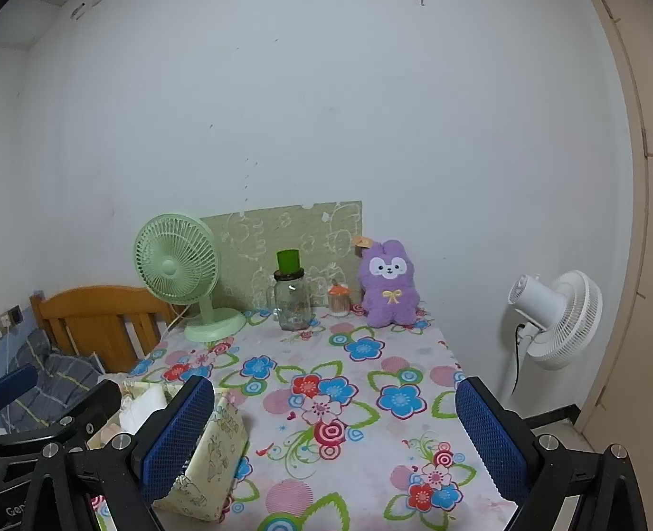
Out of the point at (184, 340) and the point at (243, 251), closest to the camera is the point at (184, 340).
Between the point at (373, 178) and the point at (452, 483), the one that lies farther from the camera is the point at (373, 178).
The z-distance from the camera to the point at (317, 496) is 26.8 cm.
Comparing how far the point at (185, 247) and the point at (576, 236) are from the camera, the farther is the point at (576, 236).
